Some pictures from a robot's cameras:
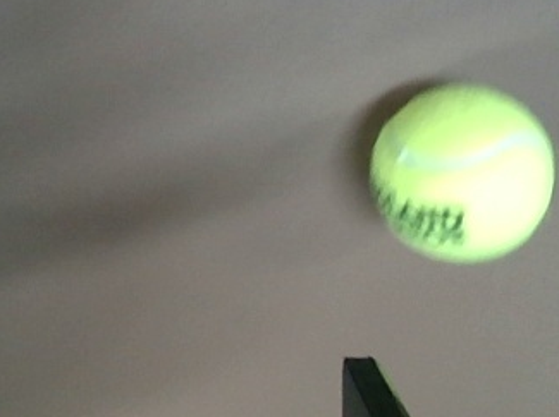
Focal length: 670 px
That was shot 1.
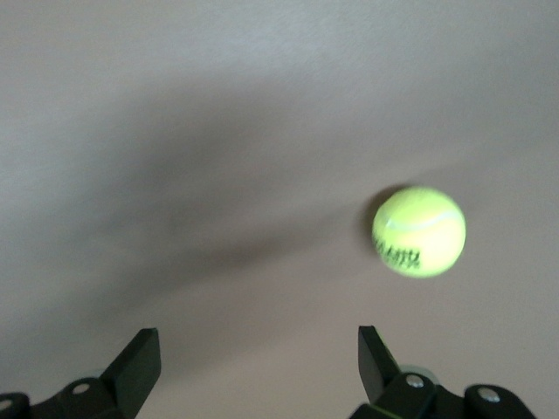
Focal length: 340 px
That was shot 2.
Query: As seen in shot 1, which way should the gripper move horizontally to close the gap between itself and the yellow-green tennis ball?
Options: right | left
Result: right
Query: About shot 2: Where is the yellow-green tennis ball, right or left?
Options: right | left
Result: right
